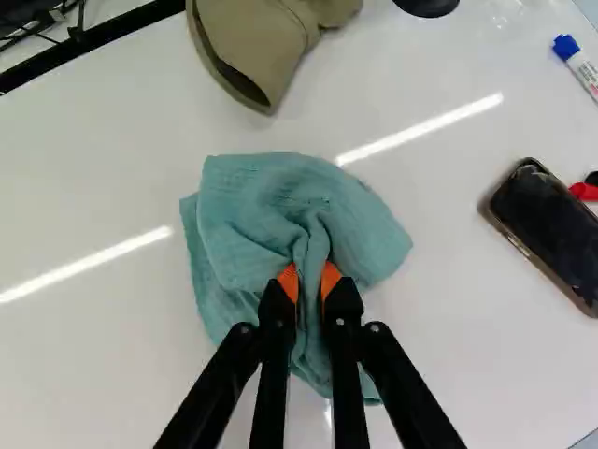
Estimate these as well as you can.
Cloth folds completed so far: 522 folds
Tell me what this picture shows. A black gripper with orange tips pinches a teal cloth on a white table, with a khaki item, a phone and a marker nearby.
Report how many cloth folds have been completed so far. 522 folds
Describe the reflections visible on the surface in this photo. Bright streaks of light reflect off the glossy white surface.
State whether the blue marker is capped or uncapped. Capped
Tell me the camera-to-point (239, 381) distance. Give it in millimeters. around 114 millimeters
